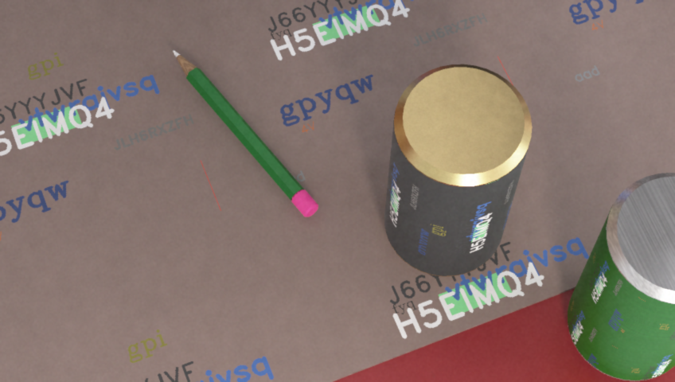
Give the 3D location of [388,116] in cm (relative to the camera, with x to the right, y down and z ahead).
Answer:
(2.9, -4.3, 79.9)

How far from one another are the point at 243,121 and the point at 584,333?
0.23 meters

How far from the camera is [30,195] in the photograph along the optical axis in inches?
30.52

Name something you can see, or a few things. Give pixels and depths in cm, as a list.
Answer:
- pencil (248,138): 78.1 cm

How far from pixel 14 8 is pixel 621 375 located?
1.347 feet

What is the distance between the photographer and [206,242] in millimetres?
764

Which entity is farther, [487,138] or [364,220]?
[364,220]

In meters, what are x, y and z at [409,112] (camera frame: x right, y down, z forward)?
(0.034, -0.037, 0.661)

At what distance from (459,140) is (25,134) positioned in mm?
272

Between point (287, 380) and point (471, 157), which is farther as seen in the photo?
point (287, 380)

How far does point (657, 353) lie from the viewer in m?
0.69

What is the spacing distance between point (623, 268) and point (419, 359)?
0.487 feet

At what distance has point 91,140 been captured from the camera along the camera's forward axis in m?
0.79

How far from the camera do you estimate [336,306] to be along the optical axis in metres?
0.75

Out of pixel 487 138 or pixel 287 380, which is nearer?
pixel 487 138

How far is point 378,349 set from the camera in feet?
2.42

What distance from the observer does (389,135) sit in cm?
79.4

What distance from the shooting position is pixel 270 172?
775 millimetres
